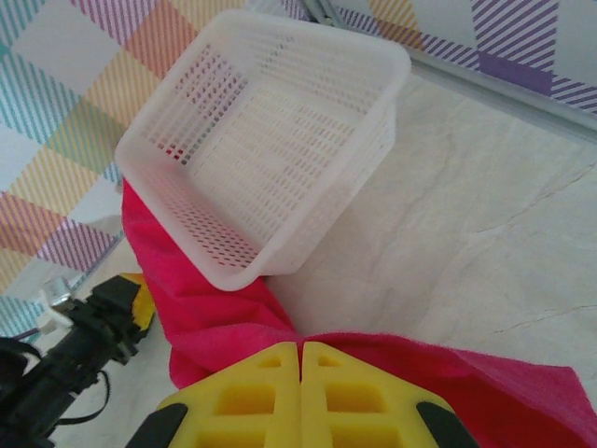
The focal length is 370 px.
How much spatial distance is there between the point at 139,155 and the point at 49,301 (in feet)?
0.71

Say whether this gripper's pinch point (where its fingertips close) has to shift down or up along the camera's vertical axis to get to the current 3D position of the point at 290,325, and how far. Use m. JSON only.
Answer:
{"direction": "down", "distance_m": 0.066}

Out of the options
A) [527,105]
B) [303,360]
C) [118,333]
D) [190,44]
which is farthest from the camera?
[190,44]

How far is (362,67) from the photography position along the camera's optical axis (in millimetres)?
359

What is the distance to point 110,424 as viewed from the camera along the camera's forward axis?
46.3cm

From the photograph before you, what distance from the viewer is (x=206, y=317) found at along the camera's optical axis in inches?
13.79

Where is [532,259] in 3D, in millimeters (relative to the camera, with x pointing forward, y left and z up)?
(292, -191, -27)

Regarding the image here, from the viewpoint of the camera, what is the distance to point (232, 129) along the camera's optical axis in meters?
0.55

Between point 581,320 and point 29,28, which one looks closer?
point 581,320

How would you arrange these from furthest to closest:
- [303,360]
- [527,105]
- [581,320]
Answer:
1. [527,105]
2. [581,320]
3. [303,360]

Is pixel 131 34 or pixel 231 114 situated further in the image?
pixel 231 114

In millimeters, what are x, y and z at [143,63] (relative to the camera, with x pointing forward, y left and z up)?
(513, 213, 228)

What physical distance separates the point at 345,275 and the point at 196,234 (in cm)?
15.8

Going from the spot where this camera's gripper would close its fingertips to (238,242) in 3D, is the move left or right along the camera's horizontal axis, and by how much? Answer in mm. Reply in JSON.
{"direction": "left", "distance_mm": 65}

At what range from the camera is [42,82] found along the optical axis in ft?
1.52

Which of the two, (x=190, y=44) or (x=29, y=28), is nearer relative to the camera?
(x=29, y=28)

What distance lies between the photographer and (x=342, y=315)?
358mm

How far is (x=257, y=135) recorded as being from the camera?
0.52 metres

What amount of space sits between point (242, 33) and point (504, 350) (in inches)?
18.85

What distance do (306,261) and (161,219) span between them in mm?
161

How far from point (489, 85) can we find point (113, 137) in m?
0.51

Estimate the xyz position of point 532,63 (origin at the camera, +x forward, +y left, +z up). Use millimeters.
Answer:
(362, -237, 161)

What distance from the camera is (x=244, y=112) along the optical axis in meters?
0.56

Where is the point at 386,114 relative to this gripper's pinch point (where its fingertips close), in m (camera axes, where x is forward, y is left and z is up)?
(0.210, -0.075, 0.127)

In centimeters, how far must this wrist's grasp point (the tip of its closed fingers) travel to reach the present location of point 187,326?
29.2

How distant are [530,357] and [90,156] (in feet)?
1.93

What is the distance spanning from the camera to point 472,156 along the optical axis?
13.83 inches
